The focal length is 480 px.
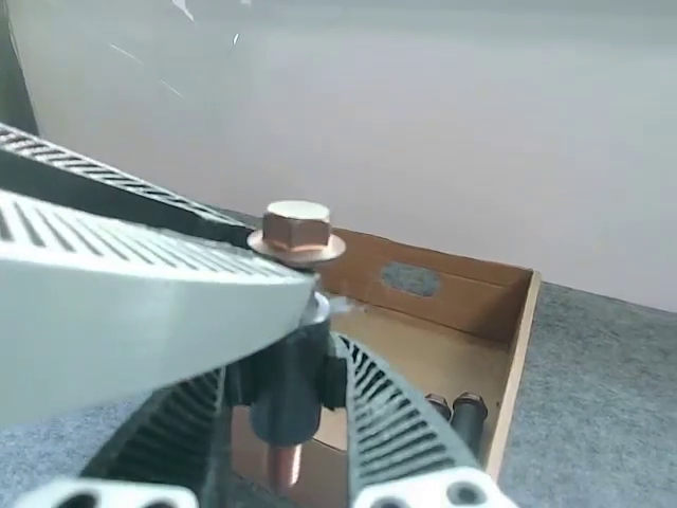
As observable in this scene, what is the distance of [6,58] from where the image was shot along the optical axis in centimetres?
62.2

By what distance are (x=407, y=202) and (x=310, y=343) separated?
370mm

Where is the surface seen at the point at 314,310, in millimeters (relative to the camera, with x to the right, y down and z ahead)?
(-7, 13, 110)

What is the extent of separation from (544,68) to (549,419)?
0.823ft

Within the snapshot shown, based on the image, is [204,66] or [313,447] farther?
[204,66]

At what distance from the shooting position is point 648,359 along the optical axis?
33.8 cm

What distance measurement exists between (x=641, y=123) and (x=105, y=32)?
0.55 metres

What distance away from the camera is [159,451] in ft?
0.27

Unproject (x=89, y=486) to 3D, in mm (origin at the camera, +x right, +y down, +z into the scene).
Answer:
(-37, 34, 69)

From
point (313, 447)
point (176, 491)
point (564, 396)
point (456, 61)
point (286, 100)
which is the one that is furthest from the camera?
point (286, 100)

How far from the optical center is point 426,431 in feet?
0.29

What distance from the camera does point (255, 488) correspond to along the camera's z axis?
25.5 cm

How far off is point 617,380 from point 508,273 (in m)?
0.10

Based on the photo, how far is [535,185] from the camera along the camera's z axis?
402 mm

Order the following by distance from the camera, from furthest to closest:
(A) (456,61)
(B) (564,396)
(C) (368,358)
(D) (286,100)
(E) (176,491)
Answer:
(D) (286,100) → (A) (456,61) → (B) (564,396) → (C) (368,358) → (E) (176,491)

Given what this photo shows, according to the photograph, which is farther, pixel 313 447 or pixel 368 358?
pixel 313 447

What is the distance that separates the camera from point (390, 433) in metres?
0.09

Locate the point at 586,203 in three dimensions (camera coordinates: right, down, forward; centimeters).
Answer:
(19.5, -4.1, 39.0)

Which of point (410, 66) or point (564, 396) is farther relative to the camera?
point (410, 66)

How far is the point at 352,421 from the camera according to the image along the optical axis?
92 millimetres

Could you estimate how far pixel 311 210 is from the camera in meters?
0.10

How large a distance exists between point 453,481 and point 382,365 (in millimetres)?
35

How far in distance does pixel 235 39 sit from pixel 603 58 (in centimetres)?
32.8
